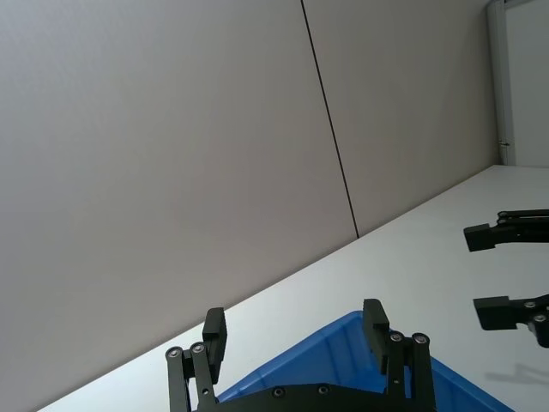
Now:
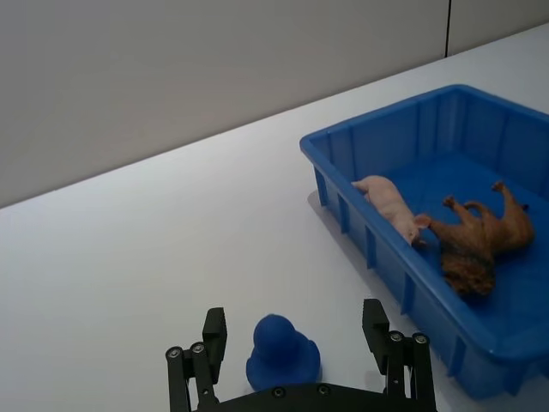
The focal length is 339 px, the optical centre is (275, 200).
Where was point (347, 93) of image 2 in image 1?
[274, 289]
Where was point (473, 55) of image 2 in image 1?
[380, 233]
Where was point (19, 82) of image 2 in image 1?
out of view
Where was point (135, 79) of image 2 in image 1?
[50, 320]
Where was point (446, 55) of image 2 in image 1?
[358, 236]
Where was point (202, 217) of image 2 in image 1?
out of view
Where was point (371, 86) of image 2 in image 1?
[296, 277]
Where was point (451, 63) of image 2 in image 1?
[363, 244]
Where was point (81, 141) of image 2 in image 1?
out of view
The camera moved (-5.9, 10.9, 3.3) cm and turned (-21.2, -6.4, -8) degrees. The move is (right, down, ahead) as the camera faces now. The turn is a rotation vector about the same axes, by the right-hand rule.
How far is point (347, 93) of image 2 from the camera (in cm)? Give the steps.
Same point in image 1: (274, 289)
Lens distortion: small
With the camera's turn undone = (274, 289) rotated by (21.2, 6.4, 8) degrees = (308, 163)
Disparity in y = 163 - 93 = 70 px
Pixels from centre = 163 - 200 = -37 px
Depth = (focal length · move down - pixels from centre · move ahead) / disparity = (339 · 10.9 - (-37) · 3.3) / 70 = (3695.1 - (-122.1)) / 70 = 3817.2 / 70 = 54.5 cm
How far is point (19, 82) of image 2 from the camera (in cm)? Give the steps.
Same point in image 1: out of view, so can't triangulate
Estimated depth ≈ 41.6 cm
